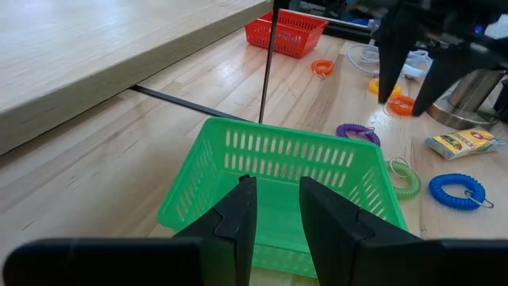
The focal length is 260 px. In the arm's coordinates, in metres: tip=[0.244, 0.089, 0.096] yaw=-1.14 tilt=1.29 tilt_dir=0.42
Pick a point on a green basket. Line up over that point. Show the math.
Green basket: pixel (277, 175)
Spot straight below the gripper: below the picture
Offset right in the picture ≈ 0.016 m
Offset up in the picture ≈ 0.113 m
Picture right, in the arm's axes = (cos(yaw), sin(yaw)) = (cos(-1.14), sin(-1.14)) = (0.418, -0.909)
Picture up, in the arm's axes = (-sin(yaw), cos(yaw)) = (0.909, 0.418)
Move = offset right × picture right + offset up × picture up = 0.016 × (0.418, -0.909) + 0.113 × (0.909, 0.418) = (0.109, 0.033) m
Target = tip + move = (0.244, 0.089) + (0.109, 0.033) = (0.353, 0.122) m
Distance to move = √(0.109² + 0.033²) = 0.114 m
Already lined up (within 0.02 m)? 0.114 ≥ 0.02, so no
